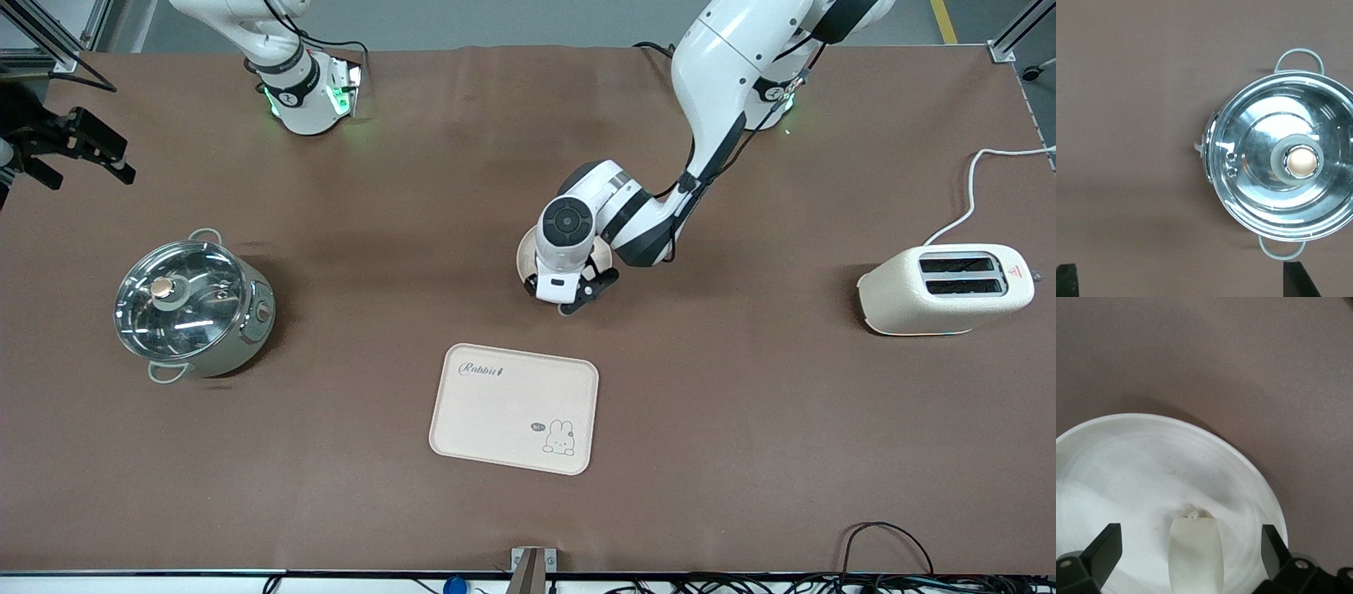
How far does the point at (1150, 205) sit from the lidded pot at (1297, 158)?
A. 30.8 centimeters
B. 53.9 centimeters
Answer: A. 30.8 centimeters
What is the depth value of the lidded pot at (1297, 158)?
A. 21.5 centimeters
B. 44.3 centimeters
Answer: B. 44.3 centimeters
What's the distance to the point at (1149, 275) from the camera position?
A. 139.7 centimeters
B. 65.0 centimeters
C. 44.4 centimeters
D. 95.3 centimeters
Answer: B. 65.0 centimeters
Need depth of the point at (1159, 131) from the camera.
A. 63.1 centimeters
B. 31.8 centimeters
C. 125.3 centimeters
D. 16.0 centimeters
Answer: A. 63.1 centimeters
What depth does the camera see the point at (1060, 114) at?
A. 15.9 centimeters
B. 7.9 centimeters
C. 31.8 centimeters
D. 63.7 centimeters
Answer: D. 63.7 centimeters
